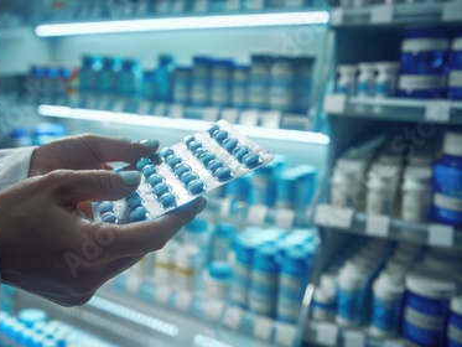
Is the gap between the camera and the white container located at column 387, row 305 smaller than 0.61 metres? No.
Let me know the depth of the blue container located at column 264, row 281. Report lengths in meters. 1.38 metres.
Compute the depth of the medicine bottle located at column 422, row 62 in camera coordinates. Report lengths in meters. 1.22 metres.
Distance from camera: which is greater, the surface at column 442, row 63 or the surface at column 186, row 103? The surface at column 186, row 103.
